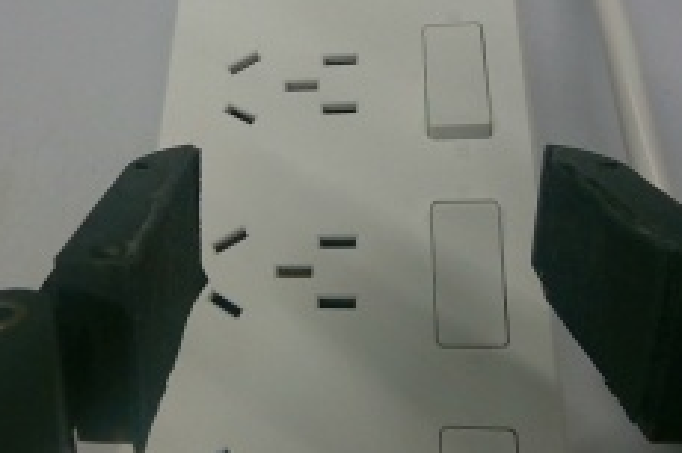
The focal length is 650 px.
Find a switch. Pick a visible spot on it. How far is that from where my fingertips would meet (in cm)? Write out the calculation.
Where the fingertips would meet: at (360, 202), depth ≈ 11.2 cm
Switch: at (458, 84), depth ≈ 14.3 cm
Ahead = object depth - fingertip depth = 14.3 - 11.2 = 3.1 cm
Right of the fingertips ≈ 2.4 cm
Down from the fingertips ≈ -2.4 cm
Straight-line distance = sqrt(ahead^2 + right^2 + down^2) = sqrt(3.1^2 + 2.4^2 + (-2.4)^2) = 4.6 cm
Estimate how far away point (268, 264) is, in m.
0.14
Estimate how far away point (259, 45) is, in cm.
15.7
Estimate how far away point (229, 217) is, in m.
0.14
